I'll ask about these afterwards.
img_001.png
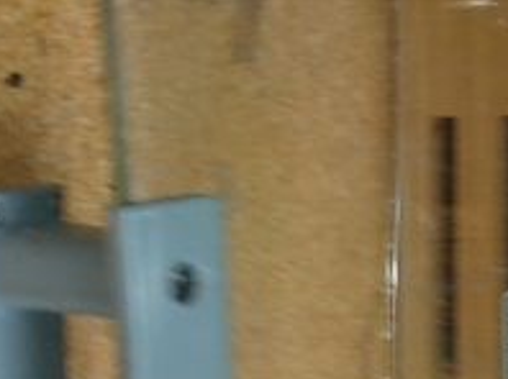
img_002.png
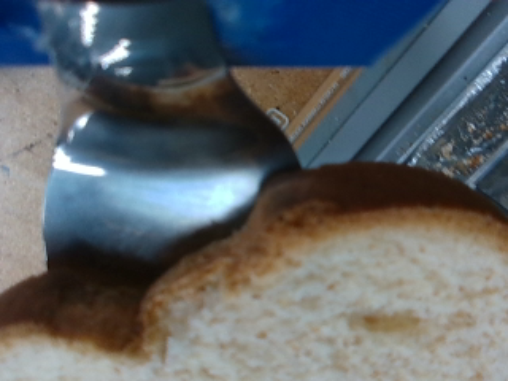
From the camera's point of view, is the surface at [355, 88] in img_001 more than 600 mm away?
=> No
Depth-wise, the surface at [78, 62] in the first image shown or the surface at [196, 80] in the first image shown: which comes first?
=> It's the surface at [78, 62] in the first image shown.
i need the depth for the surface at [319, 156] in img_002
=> 229 mm from the camera.
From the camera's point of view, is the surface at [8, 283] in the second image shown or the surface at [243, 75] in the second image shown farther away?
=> the surface at [8, 283] in the second image shown
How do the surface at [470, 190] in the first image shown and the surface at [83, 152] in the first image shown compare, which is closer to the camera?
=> The closer one is the surface at [83, 152] in the first image shown.
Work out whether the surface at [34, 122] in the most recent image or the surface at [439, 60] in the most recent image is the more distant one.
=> My answer is the surface at [34, 122] in the most recent image.
